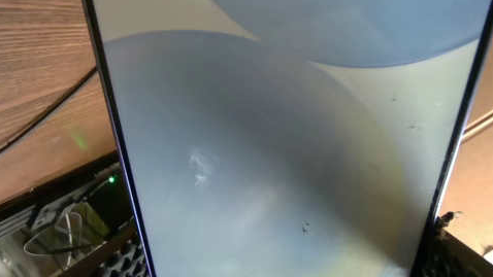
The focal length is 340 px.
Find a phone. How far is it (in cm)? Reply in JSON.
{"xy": [291, 50], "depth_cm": 6.6}
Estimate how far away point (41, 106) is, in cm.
29.1
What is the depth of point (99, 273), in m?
0.066
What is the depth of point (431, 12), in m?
0.062
